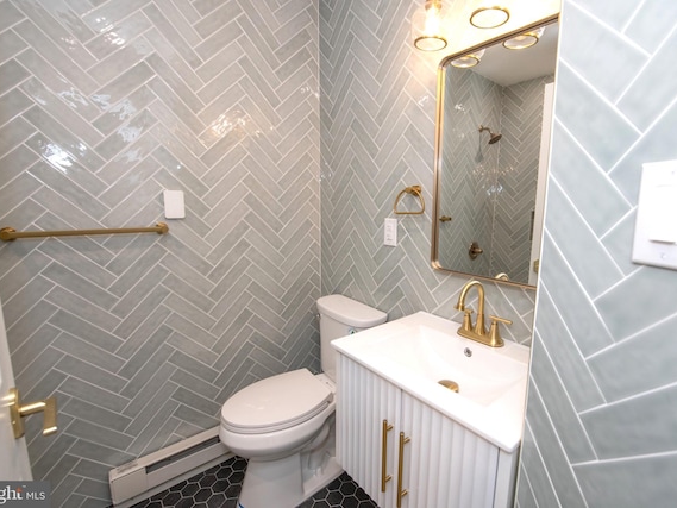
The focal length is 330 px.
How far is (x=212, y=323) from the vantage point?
1674 millimetres

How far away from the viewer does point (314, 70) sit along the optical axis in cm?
184

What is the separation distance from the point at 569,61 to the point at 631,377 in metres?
0.48

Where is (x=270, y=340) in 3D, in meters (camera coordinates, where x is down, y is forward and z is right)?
(0.49, 1.87, -0.38)

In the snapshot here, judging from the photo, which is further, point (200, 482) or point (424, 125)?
point (200, 482)

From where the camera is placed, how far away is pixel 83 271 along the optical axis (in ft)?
4.44

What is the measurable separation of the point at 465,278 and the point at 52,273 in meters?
1.59

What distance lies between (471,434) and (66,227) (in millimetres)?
1566

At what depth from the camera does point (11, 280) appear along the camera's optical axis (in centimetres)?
123

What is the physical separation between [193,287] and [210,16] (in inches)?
49.0

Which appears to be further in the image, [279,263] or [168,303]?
[279,263]

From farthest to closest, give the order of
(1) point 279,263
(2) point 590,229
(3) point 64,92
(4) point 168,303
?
(1) point 279,263 → (4) point 168,303 → (3) point 64,92 → (2) point 590,229

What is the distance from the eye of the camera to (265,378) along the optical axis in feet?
5.59

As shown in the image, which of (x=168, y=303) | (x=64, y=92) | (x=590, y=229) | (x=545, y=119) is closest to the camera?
(x=590, y=229)

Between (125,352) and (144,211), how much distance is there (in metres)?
0.63

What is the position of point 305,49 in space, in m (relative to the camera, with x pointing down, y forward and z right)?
(-1.12, 1.80, -0.18)

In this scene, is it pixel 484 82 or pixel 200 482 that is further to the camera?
pixel 200 482

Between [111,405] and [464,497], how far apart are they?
1.46 m

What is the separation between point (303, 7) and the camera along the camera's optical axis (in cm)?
176

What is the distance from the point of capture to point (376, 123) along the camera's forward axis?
60.3 inches

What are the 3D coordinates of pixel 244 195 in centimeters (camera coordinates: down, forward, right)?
(-30, 170, -48)

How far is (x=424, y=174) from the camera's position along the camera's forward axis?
53.3 inches

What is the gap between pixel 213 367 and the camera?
1707mm
